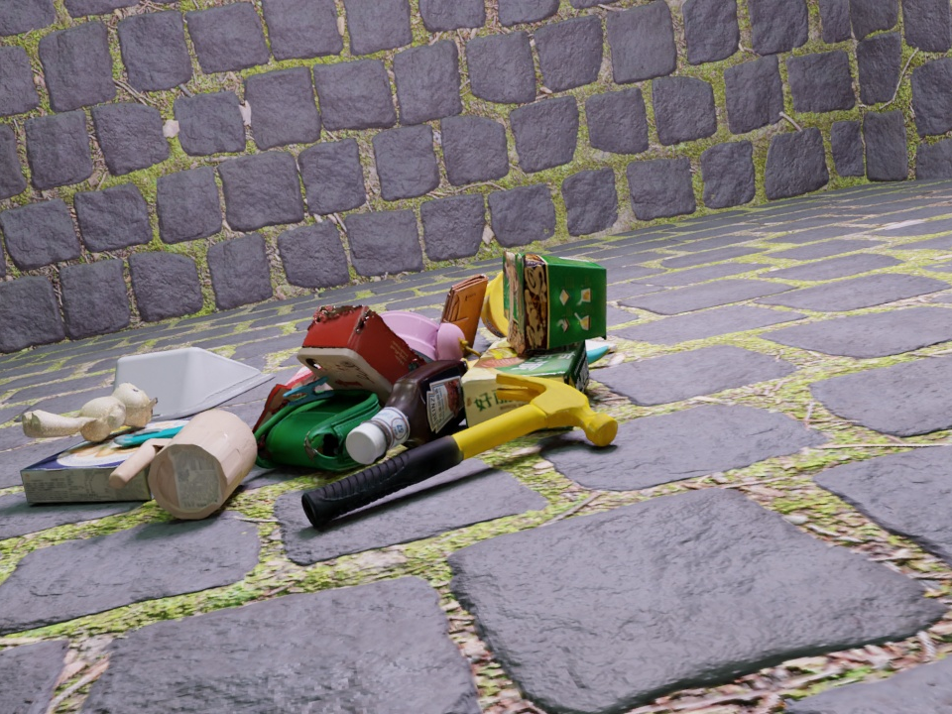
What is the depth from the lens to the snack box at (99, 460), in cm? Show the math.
Opposite edges: (20, 470), (186, 422)
Real size across the view ≈ 20.5 cm
Apparent size = √((186 − 20)² + (470 − 422)²) = 173 px
Focal length ≈ 910 px
Distance = focal length × real size / apparent size = 910 × 20.5 / 173 = 107.8 cm
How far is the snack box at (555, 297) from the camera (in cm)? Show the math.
Opposite edges: (504, 304), (607, 304)
Real size across the view ≈ 11.9 cm
Apparent size = 607 − 504 = 103 px
Distance = focal length × real size / apparent size = 910 × 11.9 / 103 = 105.1 cm
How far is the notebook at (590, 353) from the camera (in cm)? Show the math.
Opposite edges: (481, 354), (614, 350)
Real size across the view ≈ 18.9 cm
Apparent size = √((614 − 481)² + (354 − 350)²) = 133 px
Distance = focal length × real size / apparent size = 910 × 18.9 / 133 = 129.3 cm
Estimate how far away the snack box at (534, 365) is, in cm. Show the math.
Opposite edges: (462, 391), (586, 354)
Real size across the view ≈ 14.9 cm
Apparent size = √((586 − 462)² + (391 − 354)²) = 129 px
Distance = focal length × real size / apparent size = 910 × 14.9 / 129 = 105.1 cm
